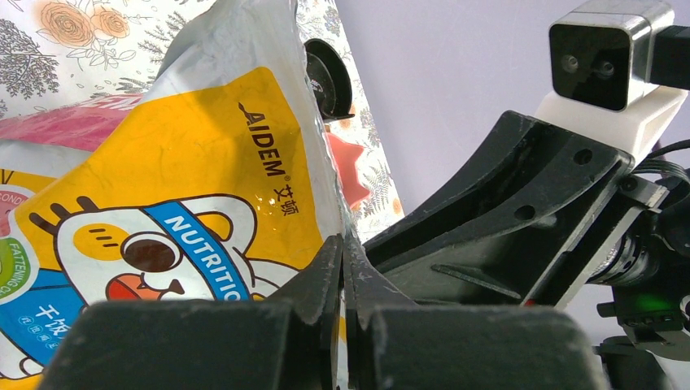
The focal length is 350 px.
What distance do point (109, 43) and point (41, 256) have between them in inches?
10.97

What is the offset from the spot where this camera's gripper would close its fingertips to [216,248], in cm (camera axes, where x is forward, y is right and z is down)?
(1.9, -6.0, 0.5)

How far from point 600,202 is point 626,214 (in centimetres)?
1.4

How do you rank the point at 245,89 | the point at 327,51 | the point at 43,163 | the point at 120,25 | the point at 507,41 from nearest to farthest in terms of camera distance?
the point at 245,89 < the point at 43,163 < the point at 120,25 < the point at 327,51 < the point at 507,41

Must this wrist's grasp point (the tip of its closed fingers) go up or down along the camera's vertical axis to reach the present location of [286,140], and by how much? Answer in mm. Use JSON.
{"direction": "up", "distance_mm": 44}

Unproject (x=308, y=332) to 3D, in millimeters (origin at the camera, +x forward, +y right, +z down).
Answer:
(45, -5, 17)

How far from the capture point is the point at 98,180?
0.455ft

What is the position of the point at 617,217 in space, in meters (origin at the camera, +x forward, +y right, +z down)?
(0.154, 0.120, 0.008)

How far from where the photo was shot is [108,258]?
0.16 meters

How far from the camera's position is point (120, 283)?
0.17 m

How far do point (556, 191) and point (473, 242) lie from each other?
0.133 ft

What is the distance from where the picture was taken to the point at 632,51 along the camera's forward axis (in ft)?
0.47

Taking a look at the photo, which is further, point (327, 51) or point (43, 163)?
point (327, 51)

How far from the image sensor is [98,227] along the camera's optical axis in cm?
14.8

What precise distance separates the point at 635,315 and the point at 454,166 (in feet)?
1.80

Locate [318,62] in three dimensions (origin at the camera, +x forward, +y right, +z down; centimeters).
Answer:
(56.8, -4.6, -22.1)

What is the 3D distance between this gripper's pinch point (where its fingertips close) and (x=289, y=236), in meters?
0.03

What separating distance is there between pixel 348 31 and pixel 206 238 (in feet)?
2.25

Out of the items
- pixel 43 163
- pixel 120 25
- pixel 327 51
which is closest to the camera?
pixel 43 163

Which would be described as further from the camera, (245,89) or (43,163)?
(43,163)

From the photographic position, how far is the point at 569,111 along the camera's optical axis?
18.0 centimetres

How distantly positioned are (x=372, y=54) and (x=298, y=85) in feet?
2.16

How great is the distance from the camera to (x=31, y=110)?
28.5cm

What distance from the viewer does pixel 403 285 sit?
0.16 m

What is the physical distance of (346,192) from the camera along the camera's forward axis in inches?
22.27

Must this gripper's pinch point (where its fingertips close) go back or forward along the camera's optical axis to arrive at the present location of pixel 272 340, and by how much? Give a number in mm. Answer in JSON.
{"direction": "back", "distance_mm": 116}

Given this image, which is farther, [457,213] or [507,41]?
[507,41]
